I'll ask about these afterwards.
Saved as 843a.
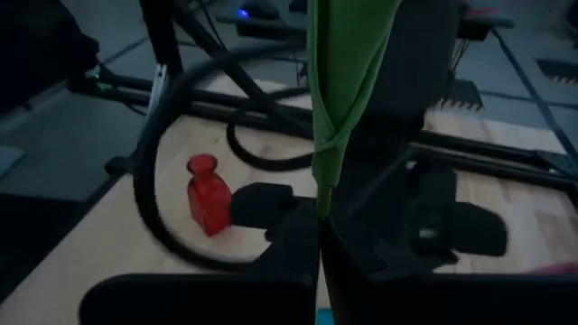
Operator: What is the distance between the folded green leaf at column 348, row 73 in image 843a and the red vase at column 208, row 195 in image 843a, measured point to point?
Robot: Estimated: 12.8 inches.
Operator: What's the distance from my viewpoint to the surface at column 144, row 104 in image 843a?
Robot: 24.2 inches, roughly.
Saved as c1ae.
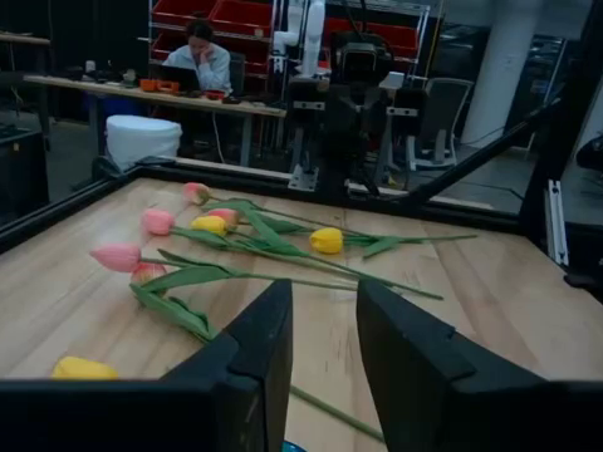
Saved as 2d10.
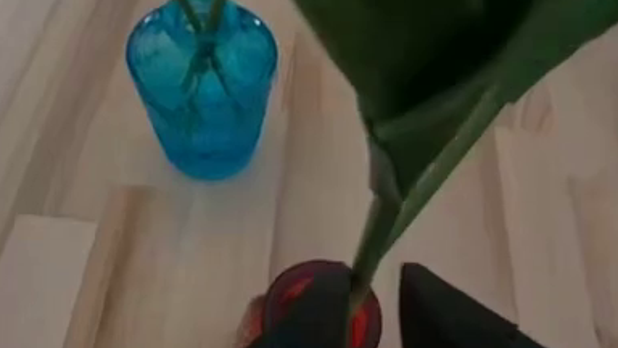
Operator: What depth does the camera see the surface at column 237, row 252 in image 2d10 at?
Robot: It's 11.3 inches away.
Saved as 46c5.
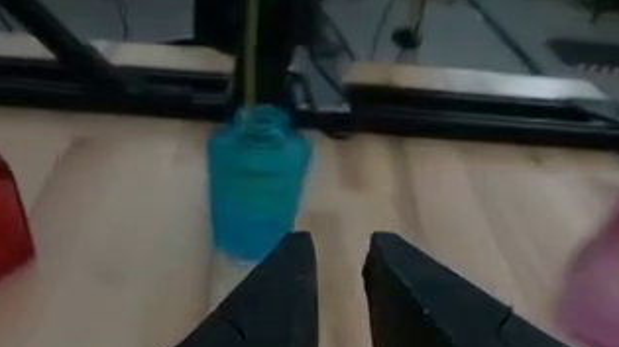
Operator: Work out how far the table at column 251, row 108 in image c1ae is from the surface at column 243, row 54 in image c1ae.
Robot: Somewhere around 42.0 inches.
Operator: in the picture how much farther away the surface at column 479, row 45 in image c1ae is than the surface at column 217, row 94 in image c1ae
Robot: 54.6 inches behind.
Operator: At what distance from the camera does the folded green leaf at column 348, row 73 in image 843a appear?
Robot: The camera is 3.1 inches from the folded green leaf at column 348, row 73 in image 843a.
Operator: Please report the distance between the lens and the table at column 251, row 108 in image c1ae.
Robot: It's roughly 108.2 inches from the lens.
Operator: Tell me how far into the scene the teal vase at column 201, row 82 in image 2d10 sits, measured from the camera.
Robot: It's about 9.7 inches away.
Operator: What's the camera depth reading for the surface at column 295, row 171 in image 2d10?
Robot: About 12.5 inches.
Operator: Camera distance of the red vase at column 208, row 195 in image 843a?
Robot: It's roughly 14.7 inches from the lens.
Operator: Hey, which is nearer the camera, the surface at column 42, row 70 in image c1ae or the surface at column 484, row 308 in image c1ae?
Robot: The surface at column 484, row 308 in image c1ae is nearer the lens.
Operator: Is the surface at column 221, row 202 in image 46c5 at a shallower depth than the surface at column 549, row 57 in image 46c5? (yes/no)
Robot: Yes.
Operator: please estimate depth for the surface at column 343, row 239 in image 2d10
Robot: Somewhere near 11.7 inches.
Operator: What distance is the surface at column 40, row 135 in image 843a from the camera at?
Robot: I'd estimate 70.9 inches.
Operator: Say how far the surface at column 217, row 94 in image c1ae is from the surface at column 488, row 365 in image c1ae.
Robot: Straight line: 121.2 inches.
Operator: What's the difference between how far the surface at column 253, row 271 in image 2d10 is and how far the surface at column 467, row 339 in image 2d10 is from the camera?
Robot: 8.3 inches behind.
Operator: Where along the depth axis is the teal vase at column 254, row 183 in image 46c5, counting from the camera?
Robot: Depth: 15.6 inches.
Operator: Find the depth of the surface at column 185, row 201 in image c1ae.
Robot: That's 26.8 inches.
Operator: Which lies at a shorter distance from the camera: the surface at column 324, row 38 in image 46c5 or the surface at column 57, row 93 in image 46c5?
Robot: The surface at column 57, row 93 in image 46c5 is nearer the lens.
